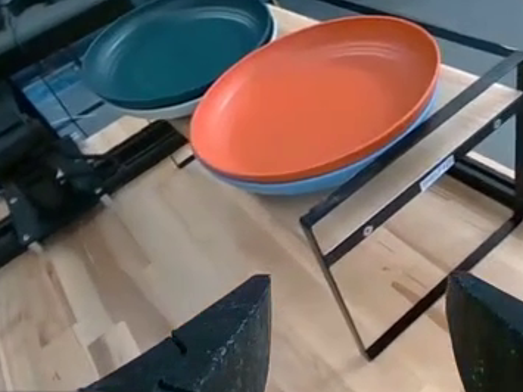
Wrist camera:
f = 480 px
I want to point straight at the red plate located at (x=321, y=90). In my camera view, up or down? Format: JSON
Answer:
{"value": "up"}
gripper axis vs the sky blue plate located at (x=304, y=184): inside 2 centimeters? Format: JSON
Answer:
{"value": false}
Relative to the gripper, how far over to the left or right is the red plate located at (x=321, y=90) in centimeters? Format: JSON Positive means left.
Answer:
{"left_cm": 0.6}
